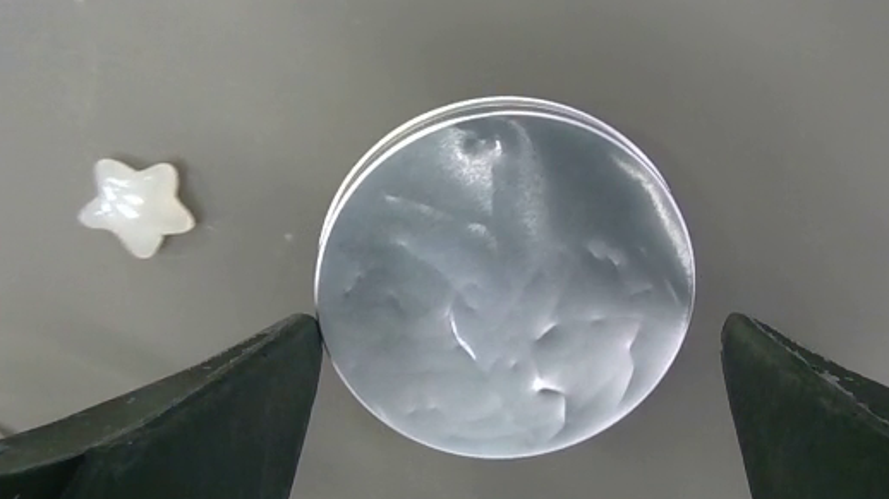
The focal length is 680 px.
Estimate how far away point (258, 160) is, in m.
0.144
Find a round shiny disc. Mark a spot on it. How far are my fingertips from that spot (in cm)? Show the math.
Where the fingertips would meet: at (520, 333), depth ~ 14.9 cm
Round shiny disc: at (505, 270), depth ~ 14.4 cm
Ahead = object depth - fingertip depth = 14.4 - 14.9 = -0.5 cm
Right of the fingertips ~ -0.3 cm
Down from the fingertips ~ -1.4 cm
Distance = sqrt(ahead**2 + right**2 + down**2) = sqrt((-0.5)**2 + (-0.3)**2 + (-1.4)**2) = 1.5 cm
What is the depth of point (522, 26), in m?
0.141
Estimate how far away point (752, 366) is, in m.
0.132
